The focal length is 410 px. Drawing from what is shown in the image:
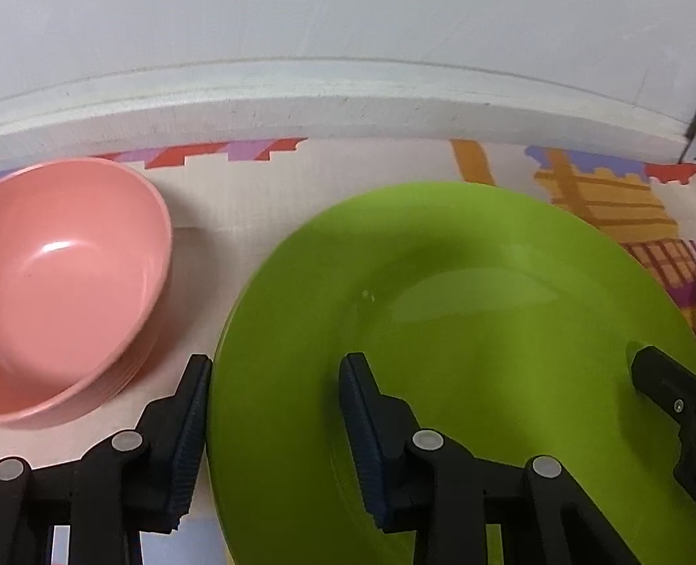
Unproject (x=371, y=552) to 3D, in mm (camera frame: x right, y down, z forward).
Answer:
(10, 74, 95)

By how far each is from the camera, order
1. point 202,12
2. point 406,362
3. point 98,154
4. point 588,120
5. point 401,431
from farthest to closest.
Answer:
point 588,120 → point 98,154 → point 202,12 → point 406,362 → point 401,431

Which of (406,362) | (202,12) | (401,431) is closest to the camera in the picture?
(401,431)

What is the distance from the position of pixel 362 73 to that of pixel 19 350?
254 mm

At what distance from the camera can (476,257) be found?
17.0 cm

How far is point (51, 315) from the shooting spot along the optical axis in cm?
15.4

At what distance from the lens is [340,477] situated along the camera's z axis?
0.108m

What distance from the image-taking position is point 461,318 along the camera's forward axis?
0.156 meters

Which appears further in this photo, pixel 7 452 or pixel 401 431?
pixel 7 452

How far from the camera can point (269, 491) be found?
0.310 feet

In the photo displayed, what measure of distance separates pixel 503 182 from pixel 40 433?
303 mm

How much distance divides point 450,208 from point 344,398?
3.89 inches

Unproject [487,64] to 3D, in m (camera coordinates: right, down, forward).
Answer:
(0.108, -0.154, 0.253)

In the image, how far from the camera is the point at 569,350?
15.6 cm

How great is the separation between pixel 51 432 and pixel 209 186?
0.154 meters

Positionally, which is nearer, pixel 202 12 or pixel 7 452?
pixel 7 452

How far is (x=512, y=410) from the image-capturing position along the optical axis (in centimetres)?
14.1

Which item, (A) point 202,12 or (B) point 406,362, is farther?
(A) point 202,12

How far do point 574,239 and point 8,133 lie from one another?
337 millimetres

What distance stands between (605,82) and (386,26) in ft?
0.722

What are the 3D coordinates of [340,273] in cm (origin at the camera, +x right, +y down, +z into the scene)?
(-0.3, -0.3, 14.5)

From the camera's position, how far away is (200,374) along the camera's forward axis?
10.1cm

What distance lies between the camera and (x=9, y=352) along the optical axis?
0.138m
